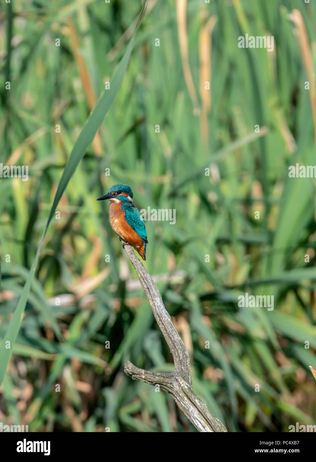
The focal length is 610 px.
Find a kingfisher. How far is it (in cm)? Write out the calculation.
Location: (126, 218)
Edge pixels: (112, 186), (144, 259)
Size in the image = √((144 − 112)² + (259 − 186)²) = 80 px
Actual size ≈ 15.6 cm
Distance = focal length × actual size / size in the image = 610 × 15.6 / 80 = 119.0 cm
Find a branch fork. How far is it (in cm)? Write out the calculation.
Location: (178, 355)
Edge pixels: (122, 241), (199, 431)
Size in the image = √((199 − 122)² + (431 − 241)²) = 205 px
Actual size ≈ 32.9 cm
Distance = focal length × actual size / size in the image = 610 × 32.9 / 205 = 97.9 cm
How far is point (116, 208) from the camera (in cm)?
118.8
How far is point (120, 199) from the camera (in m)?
1.228
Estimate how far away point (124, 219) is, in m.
1.190
